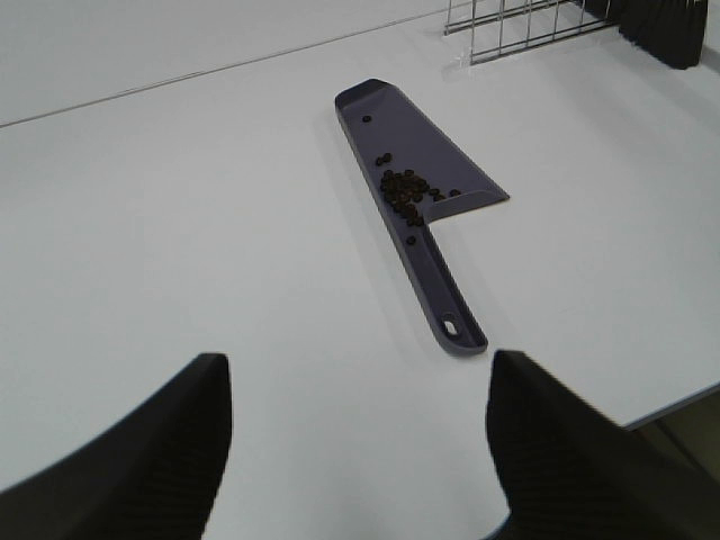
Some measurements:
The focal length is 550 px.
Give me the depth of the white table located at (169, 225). around 20.5 inches
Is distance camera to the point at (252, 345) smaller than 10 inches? no
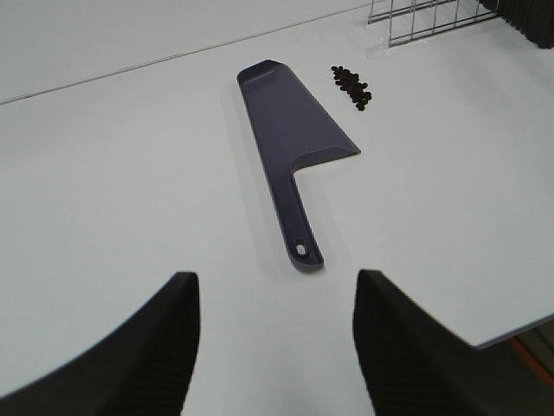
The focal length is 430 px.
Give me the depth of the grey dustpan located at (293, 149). around 20.4 inches
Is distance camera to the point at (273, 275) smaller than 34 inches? yes
